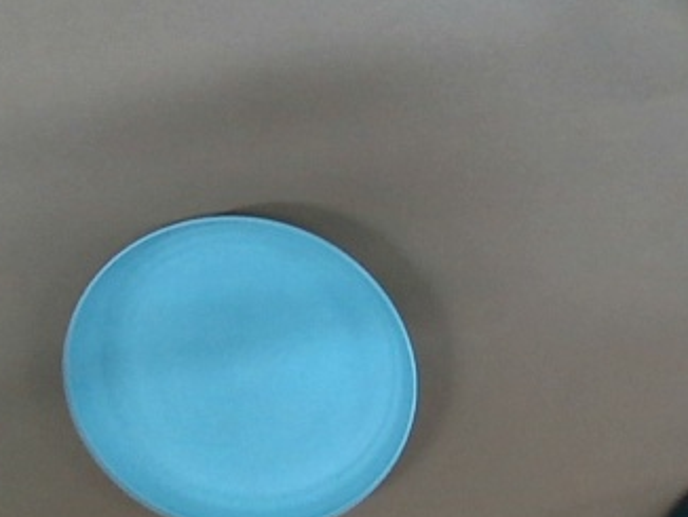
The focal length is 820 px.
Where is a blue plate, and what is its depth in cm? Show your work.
Position in the image: (239, 359)
Edge pixels: (66, 376), (416, 376)
Apparent size = 416 - 66 = 350 px
Actual size ≈ 20.2 cm
Distance from the camera = focal length · actual size / apparent size = 820 · 20.2 / 350 = 47.3 cm
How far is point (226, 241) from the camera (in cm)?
44.8
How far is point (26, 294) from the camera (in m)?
0.468
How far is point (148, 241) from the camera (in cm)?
45.0
